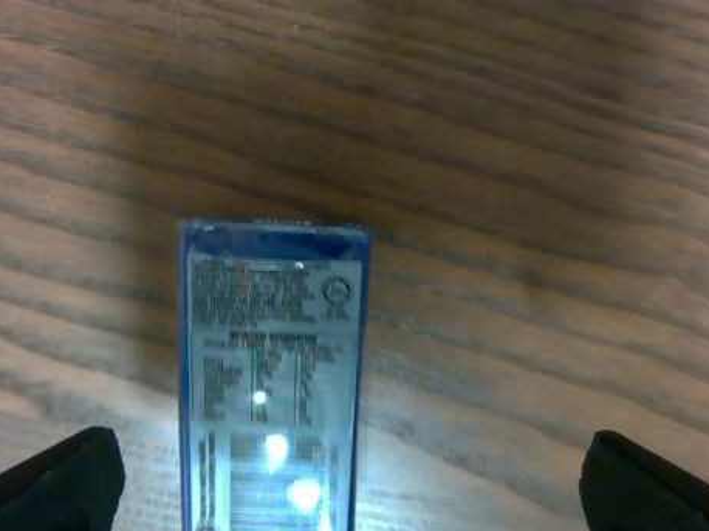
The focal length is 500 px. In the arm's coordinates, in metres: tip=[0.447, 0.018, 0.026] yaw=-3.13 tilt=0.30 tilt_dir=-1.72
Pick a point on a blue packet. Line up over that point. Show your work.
Blue packet: at (273, 296)
Going straight down, the gripper lands at: (340, 428)
Gap right in the picture ≈ -0.014 m
Gap up in the picture ≈ 0.028 m
Picture right, in the arm's axes = (cos(yaw), sin(yaw)) = (cos(-3.13), sin(-3.13)) = (-1.000, -0.012)
Picture up, in the arm's axes = (-sin(yaw), cos(yaw)) = (0.012, -1.000)
Move = gap right * picture right + gap up * picture up = -0.014 * (-1.000, -0.012) + 0.028 * (0.012, -1.000) = (0.014, -0.028) m
Goal = tip + move = (0.447, 0.018) + (0.014, -0.028) = (0.461, -0.010) m
Distance to move = sqrt(0.014^2 + (-0.028)^2) = 0.031 m
Lined up before moving (within 0.02 m)? 0.031 >= 0.02, so no
